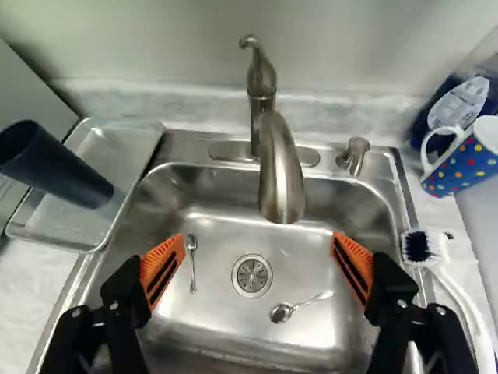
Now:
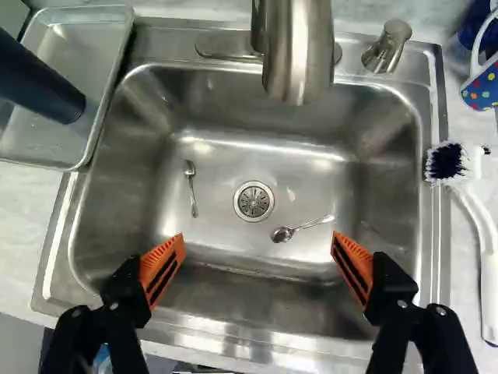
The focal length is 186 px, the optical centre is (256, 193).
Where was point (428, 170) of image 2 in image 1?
[404, 252]
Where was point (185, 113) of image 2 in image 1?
[193, 194]
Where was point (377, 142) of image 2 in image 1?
[360, 222]
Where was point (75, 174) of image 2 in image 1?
[91, 256]
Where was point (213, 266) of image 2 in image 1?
[207, 353]
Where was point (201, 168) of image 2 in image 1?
[202, 242]
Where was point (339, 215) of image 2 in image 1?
[336, 290]
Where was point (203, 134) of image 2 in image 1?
[207, 211]
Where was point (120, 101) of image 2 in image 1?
[142, 190]
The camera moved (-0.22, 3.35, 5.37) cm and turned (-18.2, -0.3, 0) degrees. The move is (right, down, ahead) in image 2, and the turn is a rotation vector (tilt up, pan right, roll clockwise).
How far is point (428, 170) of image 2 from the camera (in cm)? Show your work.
Match in image 1: (404, 252)
Lens distortion: small
With the camera's turn undone = (404, 252) rotated by (18.2, 0.3, 0) degrees = (399, 191)
Parallax in x = 399 - 428 = -29 px
Pixels from centre = 399 - 256 = 143 px
Depth = (focal length · move right - pixels from centre · move ahead) / parallax = (186 · (-0.22) - 143 · 5.37) / (-29) = (-40.92 - 767.91) / (-29) = -808.83 / (-29) = 27.9 cm
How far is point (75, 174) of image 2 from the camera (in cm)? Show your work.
Match in image 1: (91, 256)
Lens distortion: small
With the camera's turn undone = (91, 256) rotated by (18.2, 0.3, 0) degrees = (101, 195)
Parallax in x = 101 - 75 = 26 px
Pixels from centre = 101 - 256 = -155 px
Depth = (focal length · move right - pixels from centre · move ahead) / parallax = (186 · (-0.22) - (-155) · 5.37) / 26 = (-40.92 - (-832.35)) / 26 = 791.43 / 26 = 30.4 cm
